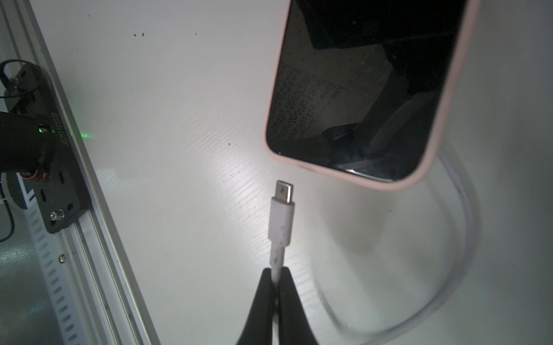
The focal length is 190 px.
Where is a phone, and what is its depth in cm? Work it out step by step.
Position in the image: (371, 61)
Edges: (279, 60), (451, 100)
Apparent span = sqrt((451 - 279)^2 + (100 - 60)^2) = 177 px
Actual span ≈ 7.3 cm
Distance from the camera = focal length * actual span / apparent span = 190 * 7.3 / 177 = 7.8 cm
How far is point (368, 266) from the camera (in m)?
0.138
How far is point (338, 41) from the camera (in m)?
0.086
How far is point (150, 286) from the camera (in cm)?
19.9
